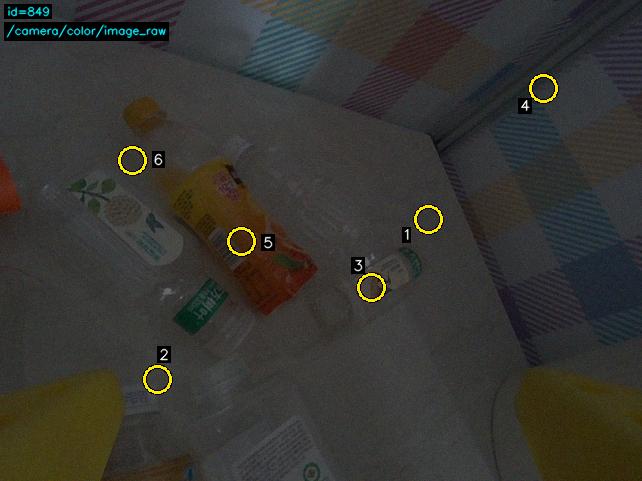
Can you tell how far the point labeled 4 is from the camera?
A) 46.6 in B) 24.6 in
B) 24.6 in

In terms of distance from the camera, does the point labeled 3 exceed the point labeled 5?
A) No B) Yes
B) Yes

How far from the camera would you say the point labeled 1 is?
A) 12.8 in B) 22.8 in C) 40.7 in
B) 22.8 in

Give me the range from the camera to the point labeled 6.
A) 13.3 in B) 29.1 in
A) 13.3 in

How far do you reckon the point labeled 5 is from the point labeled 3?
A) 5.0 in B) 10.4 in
A) 5.0 in

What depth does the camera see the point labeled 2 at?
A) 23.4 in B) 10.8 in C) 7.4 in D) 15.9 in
B) 10.8 in

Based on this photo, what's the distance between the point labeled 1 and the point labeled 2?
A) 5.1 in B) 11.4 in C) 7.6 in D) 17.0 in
D) 17.0 in

